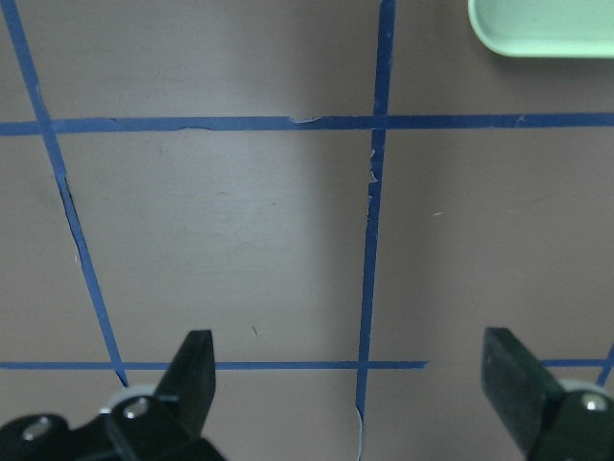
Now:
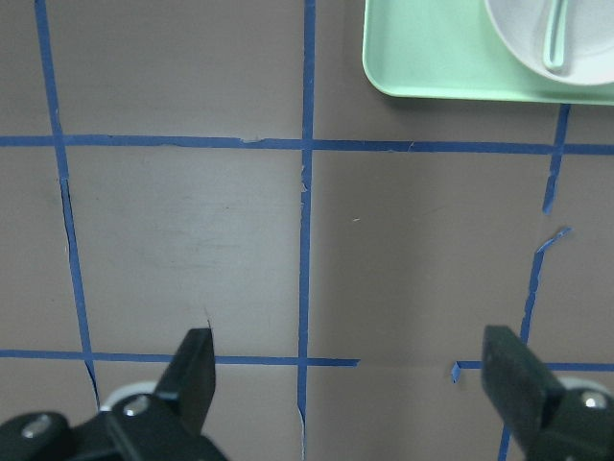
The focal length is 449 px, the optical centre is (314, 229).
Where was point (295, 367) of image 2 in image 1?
[355, 371]
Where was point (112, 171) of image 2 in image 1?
[122, 164]
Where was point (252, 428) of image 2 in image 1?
[305, 427]
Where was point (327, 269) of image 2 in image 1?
[397, 271]
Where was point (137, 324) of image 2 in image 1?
[171, 333]
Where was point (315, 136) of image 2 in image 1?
[390, 112]
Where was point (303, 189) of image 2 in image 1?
[372, 179]
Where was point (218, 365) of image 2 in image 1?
[263, 370]
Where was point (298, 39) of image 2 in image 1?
out of view
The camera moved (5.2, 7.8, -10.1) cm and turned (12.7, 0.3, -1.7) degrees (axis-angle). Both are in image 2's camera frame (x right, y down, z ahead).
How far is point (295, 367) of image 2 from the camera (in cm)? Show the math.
Match in image 1: (355, 371)
Lens distortion: small
Without the rotation = (355, 371) rotated by (-12.7, -0.3, 1.7) degrees = (351, 492)
Disparity in y = 492 - 367 = 125 px
Pixels from centre = 492 - 229 = 263 px
Depth = (focal length × move down - pixels from centre × move ahead) / disparity = (449 × 7.8 - 263 × (-10.1)) / 125 = (3502.2 - (-2656.3)) / 125 = 6158.5 / 125 = 49.3 cm
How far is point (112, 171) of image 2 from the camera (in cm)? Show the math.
Match in image 1: (122, 164)
Lens distortion: small
Without the rotation = (122, 164) rotated by (-12.7, -0.3, 1.7) degrees = (121, 258)
Disparity in y = 258 - 171 = 87 px
Pixels from centre = 258 - 229 = 29 px
Depth = (focal length × move down - pixels from centre × move ahead) / disparity = (449 × 7.8 - 29 × (-10.1)) / 87 = (3502.2 - (-292.9)) / 87 = 3795.1 / 87 = 43.6 cm
